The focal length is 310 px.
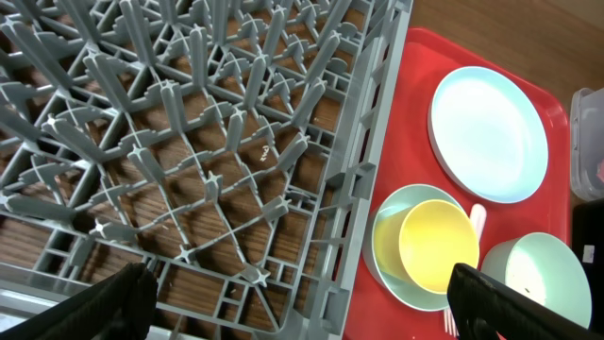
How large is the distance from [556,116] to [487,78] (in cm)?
13.6

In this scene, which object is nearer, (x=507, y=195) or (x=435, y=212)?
(x=435, y=212)

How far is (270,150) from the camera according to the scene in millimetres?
318

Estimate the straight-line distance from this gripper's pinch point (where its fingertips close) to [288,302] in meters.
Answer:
0.204

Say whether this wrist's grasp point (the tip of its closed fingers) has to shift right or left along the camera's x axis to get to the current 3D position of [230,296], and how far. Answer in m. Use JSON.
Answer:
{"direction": "left", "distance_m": 0.063}

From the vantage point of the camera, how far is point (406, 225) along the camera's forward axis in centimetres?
25.9

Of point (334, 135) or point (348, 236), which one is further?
point (334, 135)

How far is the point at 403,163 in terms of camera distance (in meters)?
0.363

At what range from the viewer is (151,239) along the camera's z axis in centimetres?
26.9

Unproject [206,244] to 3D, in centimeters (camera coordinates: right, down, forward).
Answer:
(-8.5, 6.5, 27.1)

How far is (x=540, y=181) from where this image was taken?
39.0 centimetres

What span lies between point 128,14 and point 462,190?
1.273 feet

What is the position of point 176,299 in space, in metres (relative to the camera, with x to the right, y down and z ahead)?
(-0.108, 0.111, 0.263)

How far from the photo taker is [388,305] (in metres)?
0.318

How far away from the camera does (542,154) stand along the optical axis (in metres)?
0.405

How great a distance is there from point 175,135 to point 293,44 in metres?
0.155

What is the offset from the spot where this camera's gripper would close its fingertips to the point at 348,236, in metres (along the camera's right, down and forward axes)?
(0.035, 0.014, 0.129)

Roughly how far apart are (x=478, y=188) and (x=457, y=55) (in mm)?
186

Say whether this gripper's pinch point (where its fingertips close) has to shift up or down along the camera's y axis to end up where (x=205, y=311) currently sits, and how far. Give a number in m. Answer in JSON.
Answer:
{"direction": "down", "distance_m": 0.089}

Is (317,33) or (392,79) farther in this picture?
(317,33)

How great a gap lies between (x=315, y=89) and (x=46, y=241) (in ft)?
0.836

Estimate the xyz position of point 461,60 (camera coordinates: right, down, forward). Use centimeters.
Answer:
(22.2, -15.3, 42.3)

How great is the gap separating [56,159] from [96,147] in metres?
0.044

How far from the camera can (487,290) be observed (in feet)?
0.248

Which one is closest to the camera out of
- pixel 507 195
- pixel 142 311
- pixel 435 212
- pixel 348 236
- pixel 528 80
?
pixel 142 311

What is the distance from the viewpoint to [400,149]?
0.367 m

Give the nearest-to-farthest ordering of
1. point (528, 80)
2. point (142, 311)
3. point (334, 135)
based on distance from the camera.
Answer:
point (142, 311) → point (334, 135) → point (528, 80)
